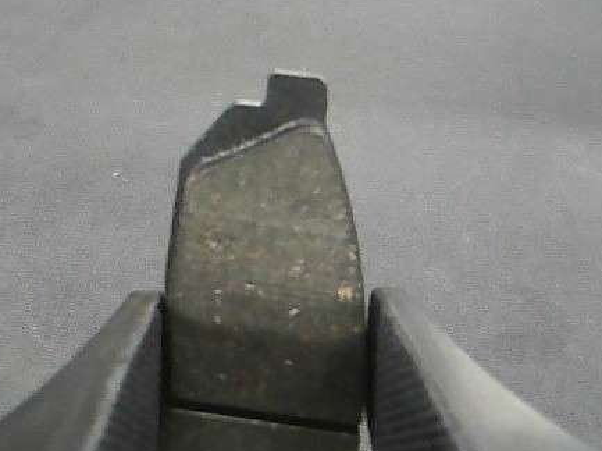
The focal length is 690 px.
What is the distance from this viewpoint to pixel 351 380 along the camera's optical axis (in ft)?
0.386

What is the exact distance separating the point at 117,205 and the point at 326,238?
0.413 m

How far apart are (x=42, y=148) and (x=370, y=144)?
0.887 feet

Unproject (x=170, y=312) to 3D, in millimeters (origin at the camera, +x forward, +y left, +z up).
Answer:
(115, 22, -14)

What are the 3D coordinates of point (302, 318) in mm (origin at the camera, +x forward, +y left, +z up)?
(116, 0, -15)

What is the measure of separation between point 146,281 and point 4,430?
387 mm

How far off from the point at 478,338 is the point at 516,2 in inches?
18.98

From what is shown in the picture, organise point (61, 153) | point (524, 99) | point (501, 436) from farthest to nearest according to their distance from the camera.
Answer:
point (524, 99) → point (61, 153) → point (501, 436)

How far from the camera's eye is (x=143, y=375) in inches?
3.83

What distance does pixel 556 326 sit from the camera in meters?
0.450

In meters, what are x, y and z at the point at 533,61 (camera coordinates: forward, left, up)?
(0.683, -0.229, 0.162)

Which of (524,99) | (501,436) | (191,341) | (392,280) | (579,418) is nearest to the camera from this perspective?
(501,436)

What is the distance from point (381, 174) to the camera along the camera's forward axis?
548 mm

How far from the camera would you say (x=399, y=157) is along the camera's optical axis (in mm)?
565

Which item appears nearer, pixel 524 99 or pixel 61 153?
pixel 61 153

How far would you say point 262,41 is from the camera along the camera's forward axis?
68.8 centimetres

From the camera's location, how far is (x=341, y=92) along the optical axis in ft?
2.061

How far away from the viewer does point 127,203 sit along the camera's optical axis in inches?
19.97

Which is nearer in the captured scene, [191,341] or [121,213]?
[191,341]

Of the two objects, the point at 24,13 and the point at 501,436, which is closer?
the point at 501,436

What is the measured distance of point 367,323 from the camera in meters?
0.118

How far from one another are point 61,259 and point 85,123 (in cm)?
15.8
